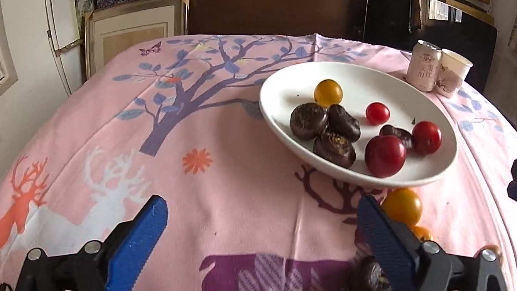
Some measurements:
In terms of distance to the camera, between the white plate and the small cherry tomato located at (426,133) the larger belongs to the white plate.
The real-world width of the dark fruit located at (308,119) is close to 37 millimeters.
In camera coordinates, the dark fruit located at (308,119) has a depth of 233 millimeters.
